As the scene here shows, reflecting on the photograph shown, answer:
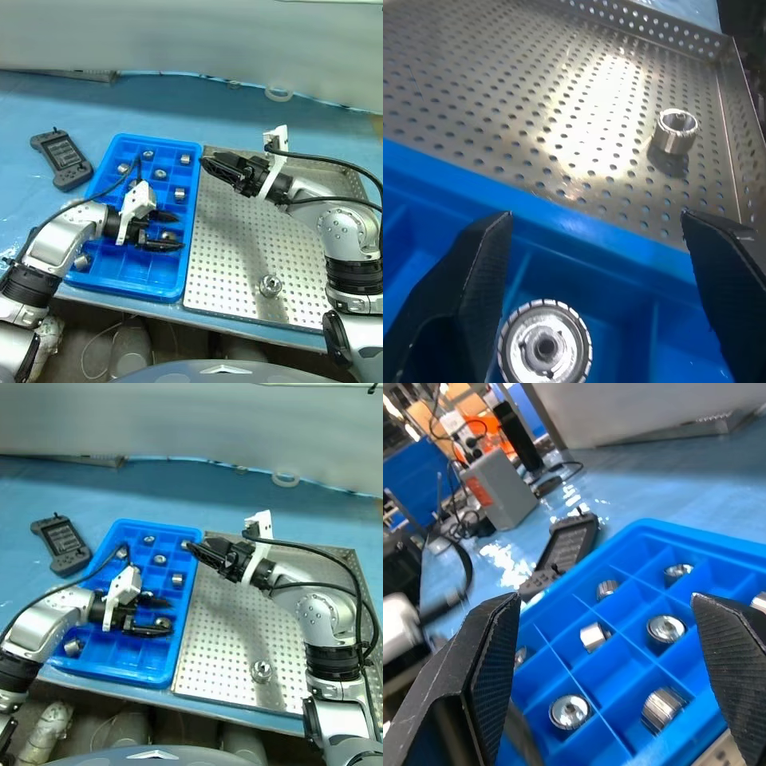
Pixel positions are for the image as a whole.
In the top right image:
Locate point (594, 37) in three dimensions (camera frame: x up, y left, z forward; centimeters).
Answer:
(21.2, -2.8, 42.7)

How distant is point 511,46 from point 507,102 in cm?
10.5

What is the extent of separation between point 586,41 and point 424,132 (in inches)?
10.67

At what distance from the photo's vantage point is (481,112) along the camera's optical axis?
24.8 cm

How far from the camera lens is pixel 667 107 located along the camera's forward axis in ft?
1.125

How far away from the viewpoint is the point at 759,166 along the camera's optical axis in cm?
26.4

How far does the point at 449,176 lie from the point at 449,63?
197 millimetres

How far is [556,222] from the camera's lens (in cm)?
13.0

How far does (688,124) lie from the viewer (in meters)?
0.284

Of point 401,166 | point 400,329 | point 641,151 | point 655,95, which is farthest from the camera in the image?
point 655,95

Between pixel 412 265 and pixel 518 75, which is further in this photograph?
pixel 518 75

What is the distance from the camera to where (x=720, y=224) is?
0.279 ft

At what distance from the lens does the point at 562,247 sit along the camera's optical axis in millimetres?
131

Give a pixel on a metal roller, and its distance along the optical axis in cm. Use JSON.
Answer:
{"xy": [545, 348], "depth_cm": 12.4}

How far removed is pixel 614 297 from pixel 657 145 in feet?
0.570

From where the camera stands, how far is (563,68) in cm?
33.4

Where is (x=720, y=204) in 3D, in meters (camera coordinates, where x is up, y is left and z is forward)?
(-0.011, -0.120, 0.258)

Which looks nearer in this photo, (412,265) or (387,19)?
(412,265)
